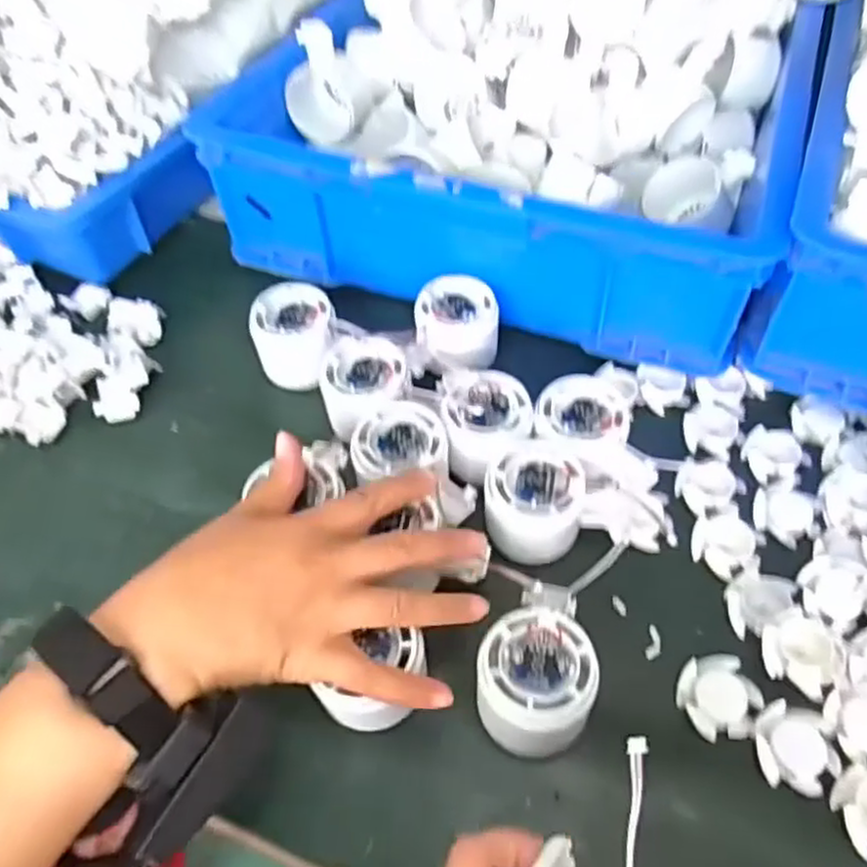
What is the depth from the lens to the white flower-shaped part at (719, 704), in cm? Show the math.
Edge pixels: (712, 654), (712, 743)
Real size across the view: about 4.7 cm
Size in pixels = 743 - 654 = 89 px
Focal length: about 730 px
Distance from the camera = focal length * real size / size in pixels = 730 * 4.7 / 89 = 38.6 cm
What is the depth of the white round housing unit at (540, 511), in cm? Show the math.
Edge pixels: (534, 441), (534, 566)
Real size across the view: about 7.5 cm
Size in pixels = 566 - 441 = 125 px
Distance from the camera = focal length * real size / size in pixels = 730 * 7.5 / 125 = 43.8 cm
